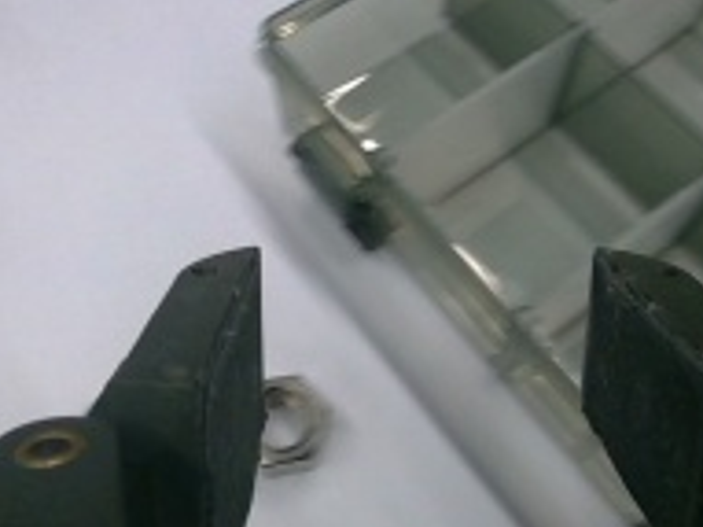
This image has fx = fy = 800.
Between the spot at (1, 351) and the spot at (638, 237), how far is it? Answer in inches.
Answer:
roughly 6.3 in
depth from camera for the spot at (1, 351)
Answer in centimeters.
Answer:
roughly 20.6 cm
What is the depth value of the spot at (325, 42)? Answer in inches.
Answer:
roughly 8.5 in
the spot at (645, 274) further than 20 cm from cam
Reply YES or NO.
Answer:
NO
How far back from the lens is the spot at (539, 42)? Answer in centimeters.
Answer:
roughly 21.6 cm
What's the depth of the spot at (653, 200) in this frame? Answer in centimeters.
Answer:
roughly 21.5 cm
